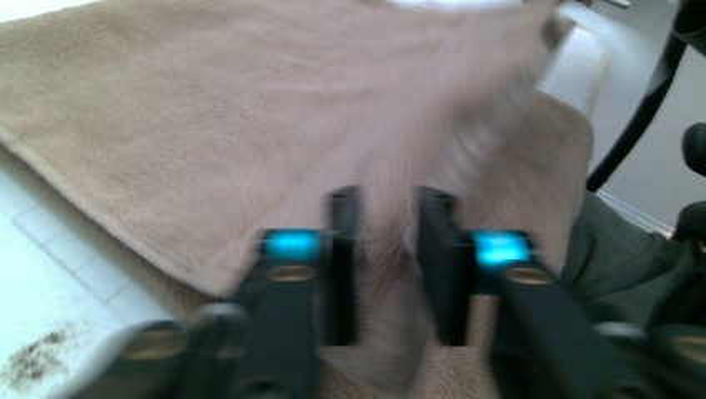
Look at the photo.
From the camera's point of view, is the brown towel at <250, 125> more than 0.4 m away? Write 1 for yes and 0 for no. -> 0
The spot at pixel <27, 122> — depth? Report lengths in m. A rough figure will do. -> Maybe 0.21 m.
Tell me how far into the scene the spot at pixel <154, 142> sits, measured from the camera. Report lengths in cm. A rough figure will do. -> Estimated at 22 cm.
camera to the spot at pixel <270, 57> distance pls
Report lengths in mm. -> Approximately 296 mm.
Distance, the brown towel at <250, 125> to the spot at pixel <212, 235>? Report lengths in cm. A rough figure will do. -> I get 9 cm.
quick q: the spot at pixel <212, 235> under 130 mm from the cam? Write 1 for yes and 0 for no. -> 0
